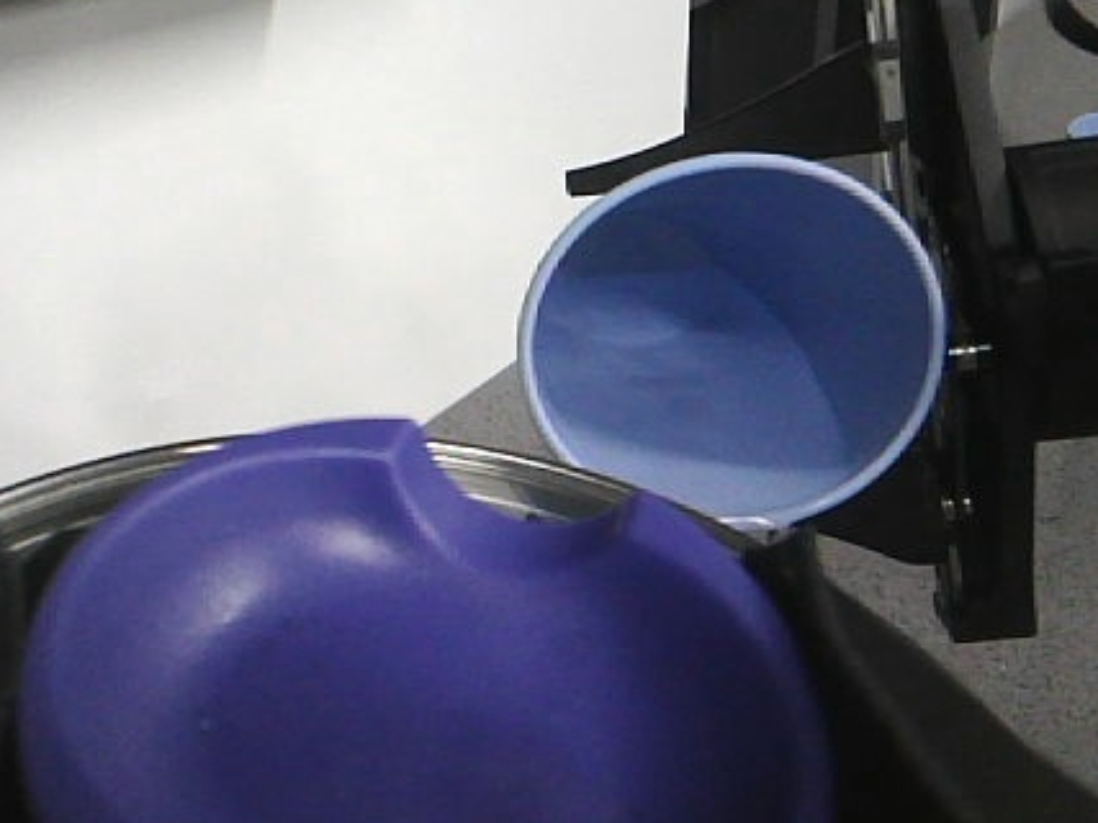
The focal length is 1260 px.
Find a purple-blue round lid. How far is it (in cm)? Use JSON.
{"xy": [338, 698], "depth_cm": 9.3}
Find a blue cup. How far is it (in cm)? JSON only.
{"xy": [731, 330], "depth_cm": 30.4}
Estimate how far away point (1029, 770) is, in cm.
7.7
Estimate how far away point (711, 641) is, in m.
0.093
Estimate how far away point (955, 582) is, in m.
0.287
